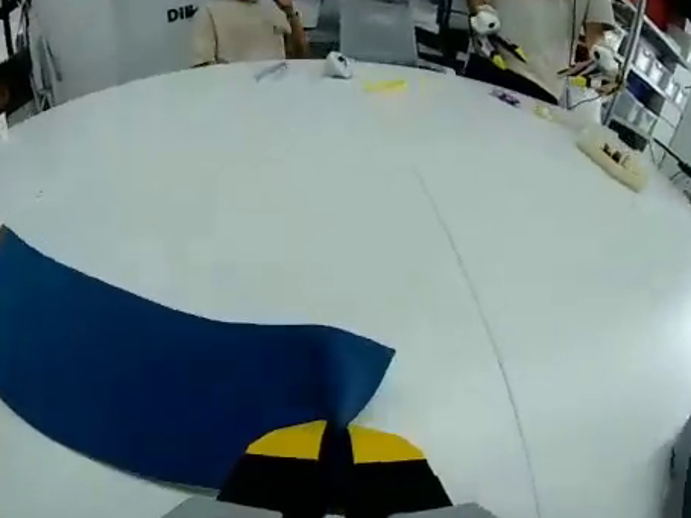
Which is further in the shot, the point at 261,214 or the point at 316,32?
the point at 316,32

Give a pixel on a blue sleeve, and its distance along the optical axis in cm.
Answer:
(158, 369), 15.2 cm

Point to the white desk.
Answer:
[325, 187]

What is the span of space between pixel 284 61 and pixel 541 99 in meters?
0.84

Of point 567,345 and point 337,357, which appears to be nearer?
point 337,357

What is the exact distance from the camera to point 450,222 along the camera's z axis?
0.951 ft

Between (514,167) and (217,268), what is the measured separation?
401 millimetres

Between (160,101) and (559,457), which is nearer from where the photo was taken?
(559,457)

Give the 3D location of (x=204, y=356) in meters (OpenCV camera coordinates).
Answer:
(-0.079, 0.054, 0.162)

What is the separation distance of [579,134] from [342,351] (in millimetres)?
890

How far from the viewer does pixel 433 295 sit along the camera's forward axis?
229mm

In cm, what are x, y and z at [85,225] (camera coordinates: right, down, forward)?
(-26.4, -3.9, 24.8)

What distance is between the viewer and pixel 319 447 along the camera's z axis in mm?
87

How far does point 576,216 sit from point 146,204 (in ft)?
1.66

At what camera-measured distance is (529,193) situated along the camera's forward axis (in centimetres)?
35.6

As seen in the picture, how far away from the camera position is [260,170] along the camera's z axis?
0.32 metres

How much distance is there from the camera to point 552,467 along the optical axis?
0.14 m

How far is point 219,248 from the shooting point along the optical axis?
241 millimetres

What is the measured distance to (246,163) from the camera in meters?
0.33
